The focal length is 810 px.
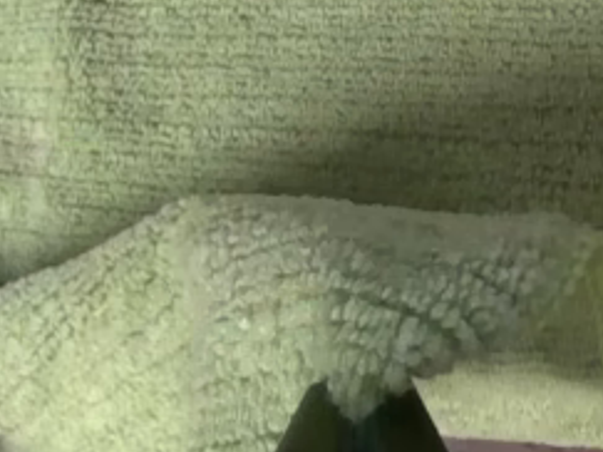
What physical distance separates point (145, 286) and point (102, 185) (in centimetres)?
5.0

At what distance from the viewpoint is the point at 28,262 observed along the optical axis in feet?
0.679

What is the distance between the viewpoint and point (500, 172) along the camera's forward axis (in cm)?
16.7

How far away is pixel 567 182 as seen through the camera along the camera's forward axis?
0.161 metres

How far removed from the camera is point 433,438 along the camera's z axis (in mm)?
78

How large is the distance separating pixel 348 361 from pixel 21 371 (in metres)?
0.102

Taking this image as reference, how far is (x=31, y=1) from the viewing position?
0.208 m

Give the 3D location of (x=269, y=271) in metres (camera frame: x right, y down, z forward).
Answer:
(-0.005, 0.007, 0.123)

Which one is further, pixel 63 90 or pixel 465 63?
pixel 63 90

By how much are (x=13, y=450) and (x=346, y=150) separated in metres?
0.097

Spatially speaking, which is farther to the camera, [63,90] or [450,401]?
[63,90]

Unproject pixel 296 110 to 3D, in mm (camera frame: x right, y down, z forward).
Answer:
(-1, -27, 184)

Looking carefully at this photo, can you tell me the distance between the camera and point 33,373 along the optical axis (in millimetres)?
173

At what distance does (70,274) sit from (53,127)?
1.99 inches

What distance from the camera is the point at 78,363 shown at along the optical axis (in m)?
0.168

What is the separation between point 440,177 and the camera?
173 mm

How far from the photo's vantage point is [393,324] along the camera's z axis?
10.0 centimetres

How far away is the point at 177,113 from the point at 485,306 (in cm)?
11.4

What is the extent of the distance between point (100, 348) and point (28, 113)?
0.236ft

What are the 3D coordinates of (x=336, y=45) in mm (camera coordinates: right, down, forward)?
(8, -41, 181)
